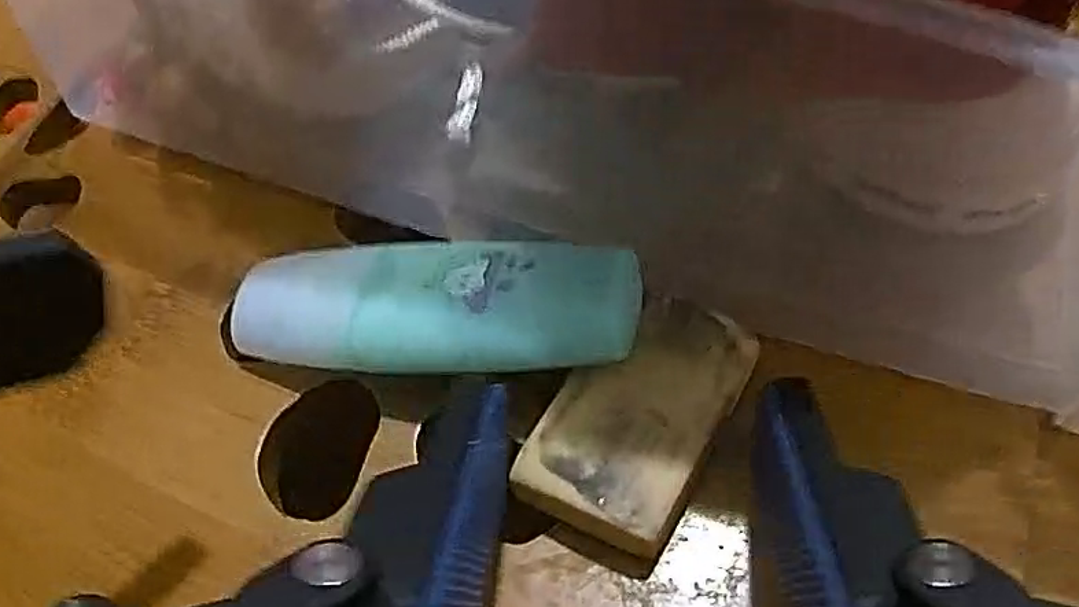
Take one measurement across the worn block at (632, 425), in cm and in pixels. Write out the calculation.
True size ≈ 2.4 cm
Edges: (560, 389), (704, 461)
Size in the image = √((704 − 560)² + (461 − 389)²) = 161 px
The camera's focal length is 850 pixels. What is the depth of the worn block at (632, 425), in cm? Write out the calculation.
Depth = focal length × true size ÷ size in the image = 850 × 2.4 ÷ 161 = 12.7 cm
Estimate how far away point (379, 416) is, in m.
0.135
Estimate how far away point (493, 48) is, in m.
0.109
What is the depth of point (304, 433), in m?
0.132
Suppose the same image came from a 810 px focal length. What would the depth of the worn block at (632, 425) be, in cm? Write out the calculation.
Depth = focal length × true size ÷ size in the image = 810 × 2.4 ÷ 161 = 12.1 cm
